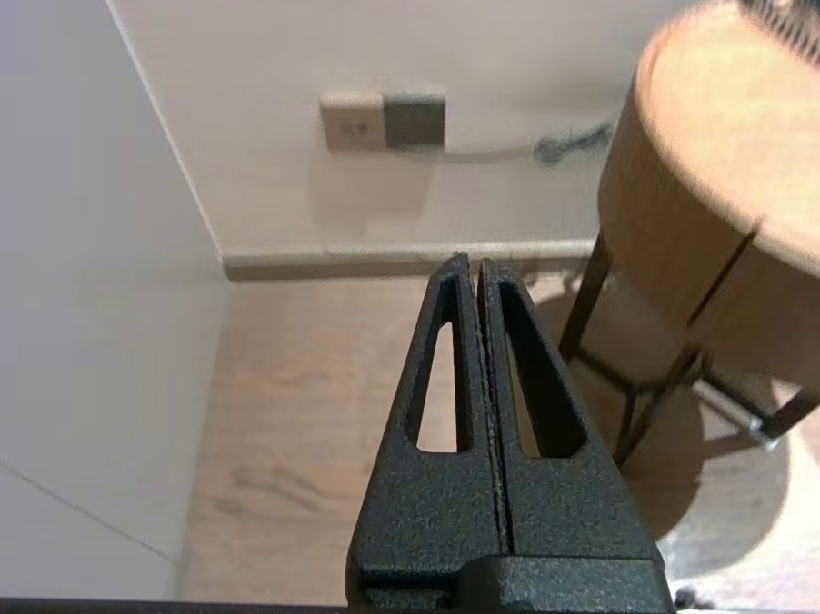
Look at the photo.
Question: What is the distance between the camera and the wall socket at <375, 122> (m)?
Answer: Seen from the camera, the wall socket at <375, 122> lies at a depth of 0.834 metres.

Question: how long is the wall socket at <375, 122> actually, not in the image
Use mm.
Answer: The overall length of the wall socket at <375, 122> works out to 172 millimetres.

